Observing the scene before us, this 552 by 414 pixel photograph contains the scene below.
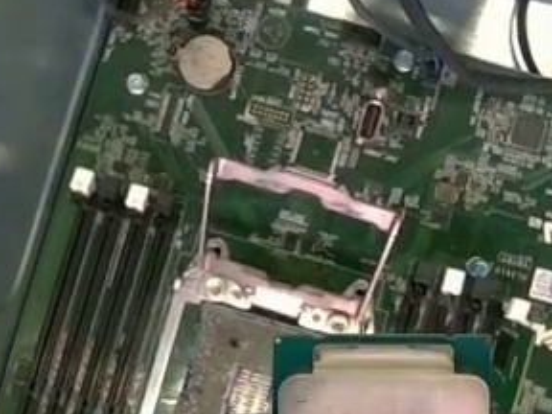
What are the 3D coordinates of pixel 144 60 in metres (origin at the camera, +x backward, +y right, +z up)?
(-0.289, -0.049, 0.056)

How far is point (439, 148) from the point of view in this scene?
0.279 metres

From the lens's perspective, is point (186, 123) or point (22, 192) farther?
point (186, 123)

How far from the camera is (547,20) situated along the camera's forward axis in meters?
0.287

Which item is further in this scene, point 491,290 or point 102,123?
point 102,123

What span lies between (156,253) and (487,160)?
0.127m

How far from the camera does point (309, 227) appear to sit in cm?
28.3

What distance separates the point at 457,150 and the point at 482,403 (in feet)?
0.459

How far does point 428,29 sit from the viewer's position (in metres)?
0.238

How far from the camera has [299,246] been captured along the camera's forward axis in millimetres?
284

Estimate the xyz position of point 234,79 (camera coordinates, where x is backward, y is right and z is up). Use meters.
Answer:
(-0.286, -0.015, 0.048)

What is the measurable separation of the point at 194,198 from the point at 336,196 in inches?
2.09

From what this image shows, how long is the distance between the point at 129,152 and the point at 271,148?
53 millimetres

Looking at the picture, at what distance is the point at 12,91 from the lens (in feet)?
0.777

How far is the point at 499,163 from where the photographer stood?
277 mm

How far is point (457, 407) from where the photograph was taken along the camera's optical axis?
0.154 metres

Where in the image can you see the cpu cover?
(301, 177)
